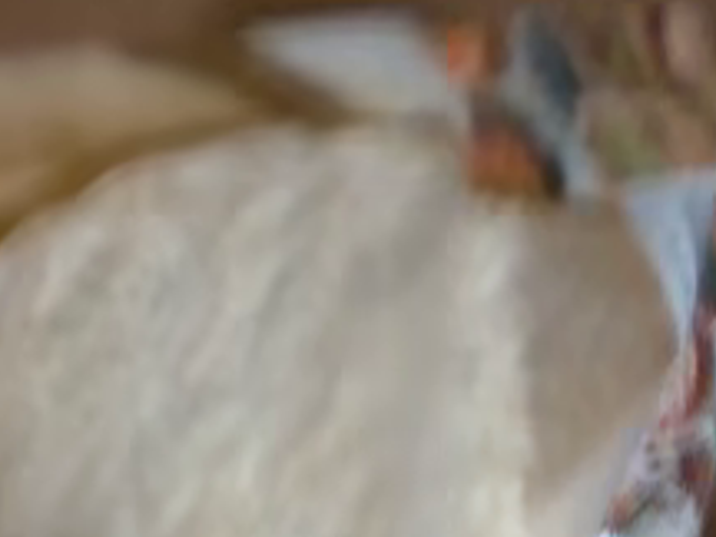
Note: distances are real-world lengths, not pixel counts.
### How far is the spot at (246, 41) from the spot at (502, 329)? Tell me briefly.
About 11.1 cm apart.

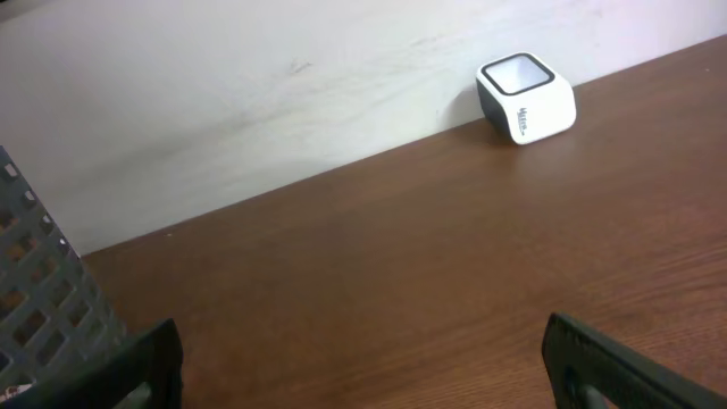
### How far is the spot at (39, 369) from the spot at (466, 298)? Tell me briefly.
About 32.5 cm apart.

